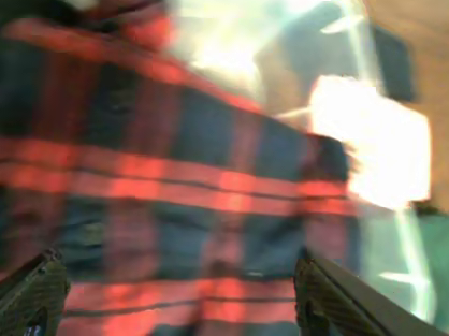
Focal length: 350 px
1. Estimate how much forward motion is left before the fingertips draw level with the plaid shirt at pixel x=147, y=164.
about 10.7 centimeters
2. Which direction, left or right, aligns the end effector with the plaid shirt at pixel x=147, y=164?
left
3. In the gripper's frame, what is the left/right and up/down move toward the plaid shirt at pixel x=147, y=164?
1.4 centimeters to the left and 2.9 centimeters down
